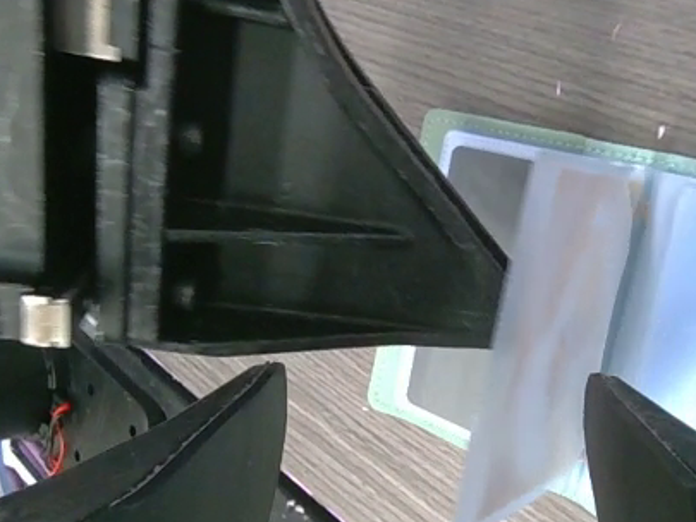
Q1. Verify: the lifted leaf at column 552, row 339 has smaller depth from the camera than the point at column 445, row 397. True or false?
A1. True

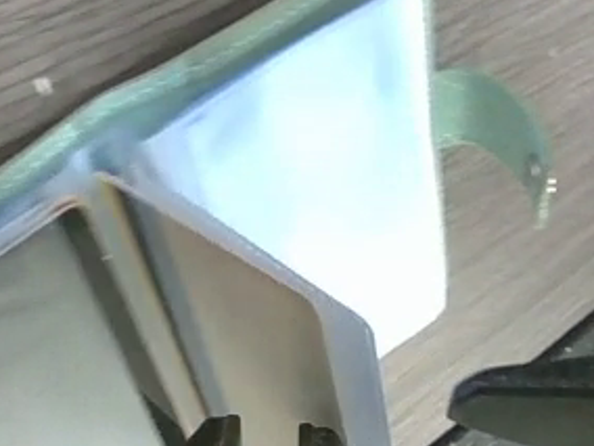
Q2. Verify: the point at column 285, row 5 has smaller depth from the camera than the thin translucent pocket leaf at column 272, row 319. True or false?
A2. False

